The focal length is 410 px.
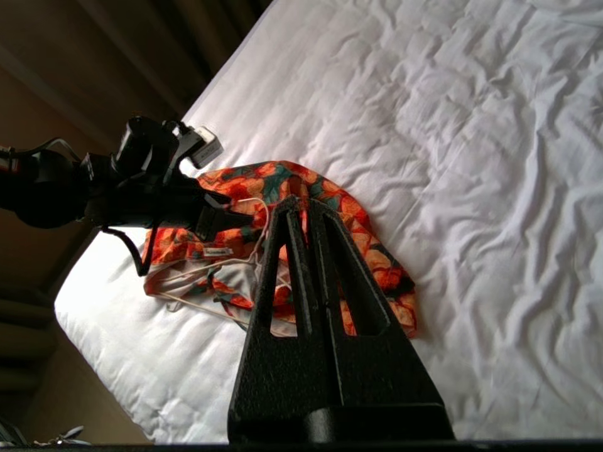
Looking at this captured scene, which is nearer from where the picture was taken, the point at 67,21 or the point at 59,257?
the point at 67,21

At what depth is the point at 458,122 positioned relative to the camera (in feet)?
2.467

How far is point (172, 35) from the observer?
1.694m

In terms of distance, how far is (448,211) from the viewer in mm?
693

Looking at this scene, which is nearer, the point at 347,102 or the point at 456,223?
the point at 456,223

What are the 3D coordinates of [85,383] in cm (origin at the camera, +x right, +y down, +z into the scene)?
(-82.3, 59.9, 147.5)

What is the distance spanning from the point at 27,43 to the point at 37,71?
0.091 meters

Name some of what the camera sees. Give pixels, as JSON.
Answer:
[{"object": "shirt", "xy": [374, 251]}]

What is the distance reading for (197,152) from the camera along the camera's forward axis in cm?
47.7

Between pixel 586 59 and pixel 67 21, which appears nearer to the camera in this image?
pixel 586 59

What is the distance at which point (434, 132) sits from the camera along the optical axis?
0.759m

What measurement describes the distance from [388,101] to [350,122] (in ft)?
0.278

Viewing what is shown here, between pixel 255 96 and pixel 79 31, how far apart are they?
910mm

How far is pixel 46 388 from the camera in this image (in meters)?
1.506

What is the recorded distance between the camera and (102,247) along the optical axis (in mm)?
885

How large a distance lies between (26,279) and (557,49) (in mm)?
1770

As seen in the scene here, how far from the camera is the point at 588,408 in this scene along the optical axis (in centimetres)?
53.8

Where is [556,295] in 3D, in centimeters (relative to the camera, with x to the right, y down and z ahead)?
(36.2, 9.9, 59.9)
